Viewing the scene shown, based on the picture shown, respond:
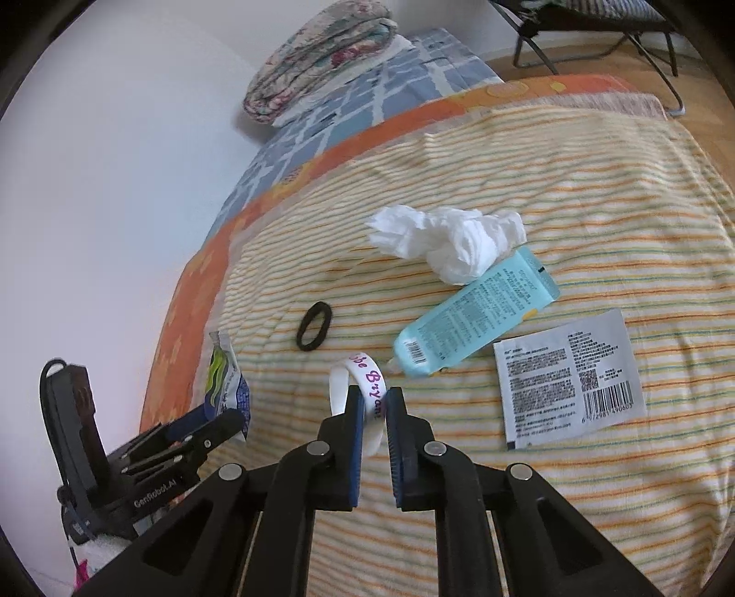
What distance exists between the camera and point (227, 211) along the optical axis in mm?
817

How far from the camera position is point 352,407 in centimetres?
10.1

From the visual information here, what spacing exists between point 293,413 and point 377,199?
0.681 ft

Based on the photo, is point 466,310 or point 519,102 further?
point 519,102

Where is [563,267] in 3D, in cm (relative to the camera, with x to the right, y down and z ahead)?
(11.4, -3.0, 13.7)

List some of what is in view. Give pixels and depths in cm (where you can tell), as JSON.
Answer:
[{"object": "white wristband", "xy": [368, 391], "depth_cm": 11.2}, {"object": "wrapper", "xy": [225, 381], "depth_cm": 19.9}, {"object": "black hair tie", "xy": [315, 326]}, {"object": "grey sachet", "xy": [570, 377], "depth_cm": 11.5}, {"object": "light blue tube", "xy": [478, 312], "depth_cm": 14.9}, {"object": "crumpled white tissue", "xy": [450, 239], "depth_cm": 15.3}]

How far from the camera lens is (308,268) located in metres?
0.271

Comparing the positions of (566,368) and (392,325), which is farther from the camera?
(392,325)

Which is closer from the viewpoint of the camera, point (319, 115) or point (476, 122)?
point (476, 122)

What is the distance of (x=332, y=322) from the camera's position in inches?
8.73

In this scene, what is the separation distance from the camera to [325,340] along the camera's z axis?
8.60 inches

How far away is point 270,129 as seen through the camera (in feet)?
3.823

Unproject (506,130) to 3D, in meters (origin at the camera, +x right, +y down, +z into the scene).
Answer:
(0.130, -0.179, 0.201)

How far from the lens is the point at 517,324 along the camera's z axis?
0.142 metres

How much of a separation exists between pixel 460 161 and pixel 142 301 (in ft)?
2.993

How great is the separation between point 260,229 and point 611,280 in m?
0.415

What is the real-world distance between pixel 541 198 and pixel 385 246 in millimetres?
120

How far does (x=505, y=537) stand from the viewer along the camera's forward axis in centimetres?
4.7
